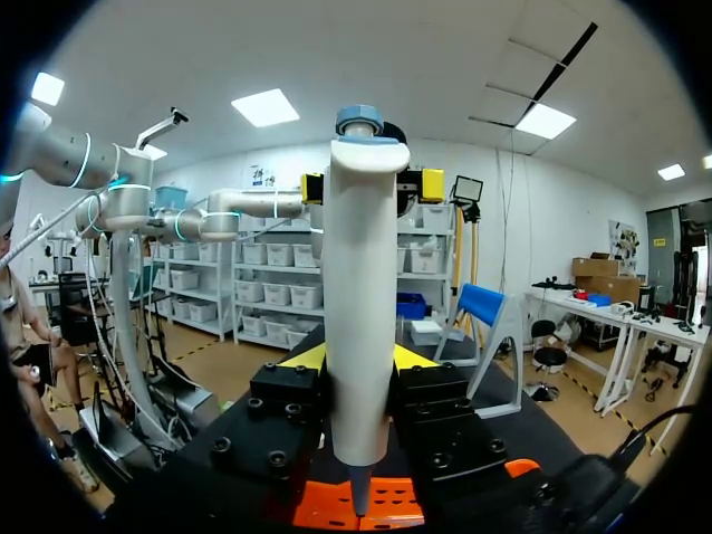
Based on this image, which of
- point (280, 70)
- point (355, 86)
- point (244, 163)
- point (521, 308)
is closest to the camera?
point (280, 70)

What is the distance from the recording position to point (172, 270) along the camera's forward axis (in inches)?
103.29

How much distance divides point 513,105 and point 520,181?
1223 millimetres

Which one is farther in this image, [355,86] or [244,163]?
[244,163]

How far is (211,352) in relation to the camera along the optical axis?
2.124 meters

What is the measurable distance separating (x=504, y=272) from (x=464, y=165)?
4.666ft

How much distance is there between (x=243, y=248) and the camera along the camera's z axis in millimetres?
2485

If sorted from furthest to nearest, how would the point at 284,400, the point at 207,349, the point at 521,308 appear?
1. the point at 521,308
2. the point at 207,349
3. the point at 284,400

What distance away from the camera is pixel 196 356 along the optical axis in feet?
6.350

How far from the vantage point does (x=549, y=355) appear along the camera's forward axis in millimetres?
1317

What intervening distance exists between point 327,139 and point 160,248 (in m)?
2.988

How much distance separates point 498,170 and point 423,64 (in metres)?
1.814

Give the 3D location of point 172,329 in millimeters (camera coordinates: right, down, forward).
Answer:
(-2610, 902, 2511)

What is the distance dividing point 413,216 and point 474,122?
136.6 centimetres

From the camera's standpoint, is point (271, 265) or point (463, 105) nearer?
point (463, 105)

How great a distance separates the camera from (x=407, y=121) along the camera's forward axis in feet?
7.338

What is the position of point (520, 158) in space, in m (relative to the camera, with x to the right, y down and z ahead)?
(2.286, -1.497, 2.423)

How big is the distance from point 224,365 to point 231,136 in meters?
2.800

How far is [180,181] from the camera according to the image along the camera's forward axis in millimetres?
3161

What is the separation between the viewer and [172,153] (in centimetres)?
258.9

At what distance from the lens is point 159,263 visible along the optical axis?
9.691 ft

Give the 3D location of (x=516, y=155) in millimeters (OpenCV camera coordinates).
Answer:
(2213, -1521, 2433)

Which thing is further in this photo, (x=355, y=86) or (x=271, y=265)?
(x=271, y=265)
